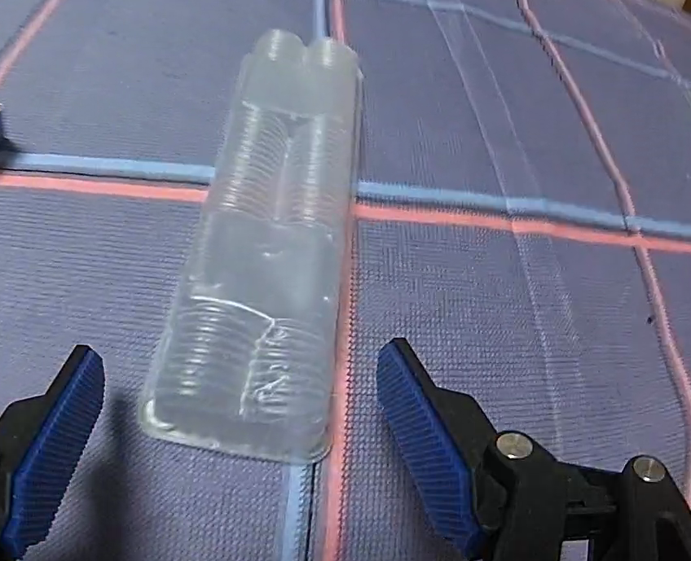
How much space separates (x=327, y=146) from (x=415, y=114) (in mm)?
69

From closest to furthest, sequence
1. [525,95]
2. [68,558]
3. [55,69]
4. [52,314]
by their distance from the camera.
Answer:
1. [68,558]
2. [52,314]
3. [55,69]
4. [525,95]

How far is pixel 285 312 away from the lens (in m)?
0.130

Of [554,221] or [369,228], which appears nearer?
[369,228]

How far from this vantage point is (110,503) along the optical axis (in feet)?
0.369

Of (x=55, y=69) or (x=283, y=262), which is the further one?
(x=55, y=69)

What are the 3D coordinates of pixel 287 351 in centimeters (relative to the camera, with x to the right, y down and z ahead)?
(-1.4, 1.8, 12.5)

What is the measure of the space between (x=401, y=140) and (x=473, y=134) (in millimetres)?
39

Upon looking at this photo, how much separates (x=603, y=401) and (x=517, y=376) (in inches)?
1.56

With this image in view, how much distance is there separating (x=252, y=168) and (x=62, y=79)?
11.0 cm

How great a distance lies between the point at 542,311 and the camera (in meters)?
0.177

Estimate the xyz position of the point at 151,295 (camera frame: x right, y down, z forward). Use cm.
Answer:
(-5.9, 0.6, 14.5)

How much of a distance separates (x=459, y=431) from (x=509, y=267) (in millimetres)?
108

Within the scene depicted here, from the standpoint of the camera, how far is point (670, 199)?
0.777ft

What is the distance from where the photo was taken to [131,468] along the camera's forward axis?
0.119 metres

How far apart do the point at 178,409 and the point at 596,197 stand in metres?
0.204

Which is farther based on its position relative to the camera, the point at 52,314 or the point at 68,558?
the point at 52,314

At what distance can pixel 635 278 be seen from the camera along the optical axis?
0.199 metres

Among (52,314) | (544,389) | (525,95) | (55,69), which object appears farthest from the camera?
(525,95)

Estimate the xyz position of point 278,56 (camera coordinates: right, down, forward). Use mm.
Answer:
(-25, -90, 187)

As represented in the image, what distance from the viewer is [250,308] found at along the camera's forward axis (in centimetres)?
12.8

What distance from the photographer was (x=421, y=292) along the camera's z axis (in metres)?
0.169

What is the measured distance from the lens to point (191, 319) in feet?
0.409
